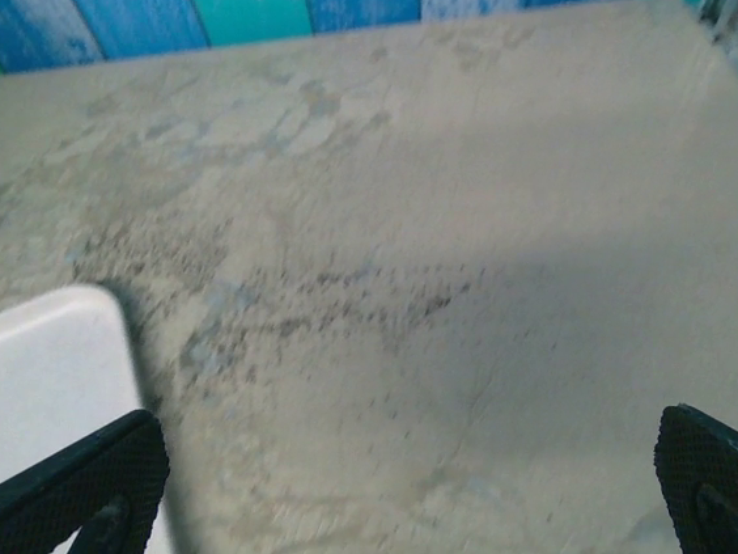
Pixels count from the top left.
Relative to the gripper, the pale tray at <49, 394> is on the left.
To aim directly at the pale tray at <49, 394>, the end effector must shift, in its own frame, down.
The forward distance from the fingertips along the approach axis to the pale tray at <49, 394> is 13 cm.
